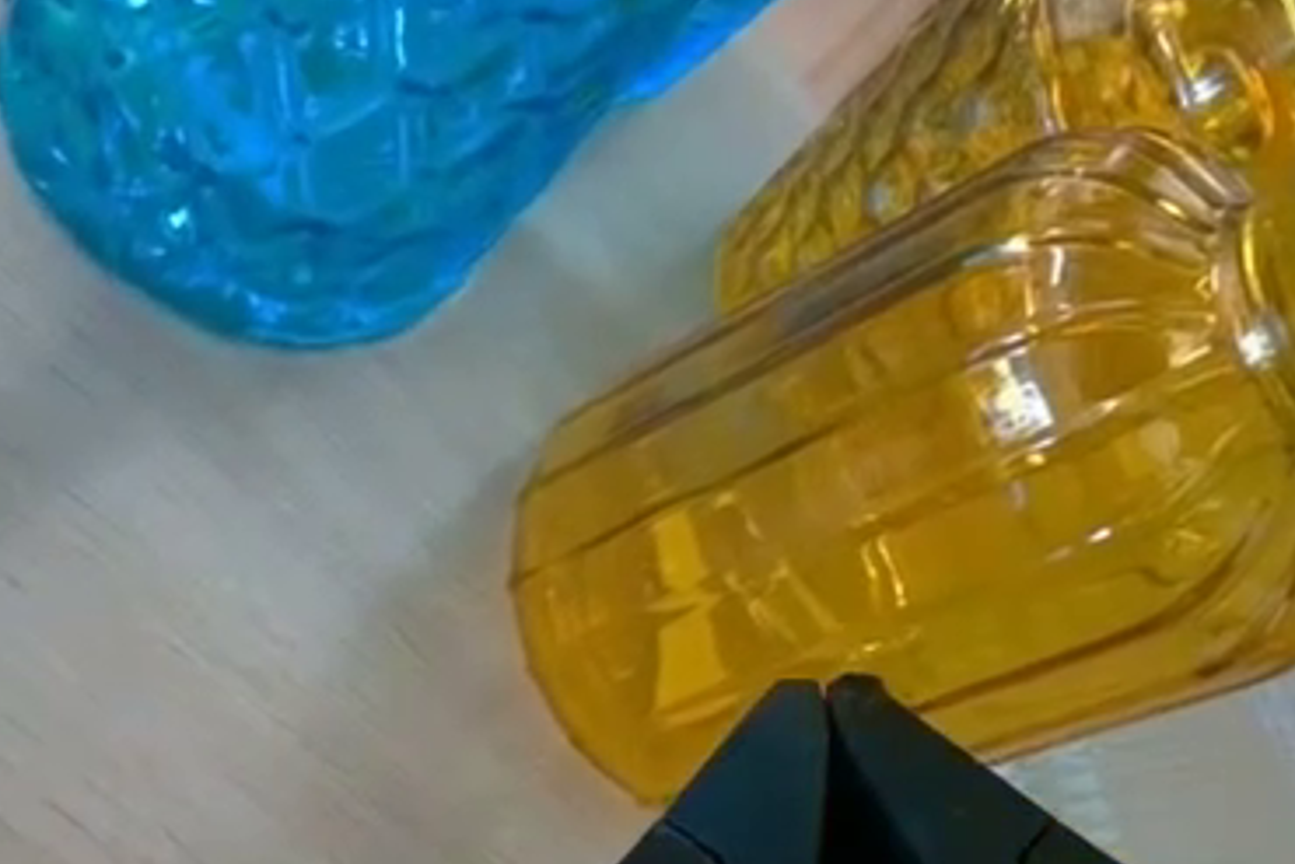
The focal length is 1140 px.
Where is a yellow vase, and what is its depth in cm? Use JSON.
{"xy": [995, 477], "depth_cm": 10.5}
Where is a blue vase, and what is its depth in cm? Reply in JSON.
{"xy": [313, 71], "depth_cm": 11.3}
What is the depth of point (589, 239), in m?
0.179
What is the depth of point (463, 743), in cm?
14.4
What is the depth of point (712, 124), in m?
0.204
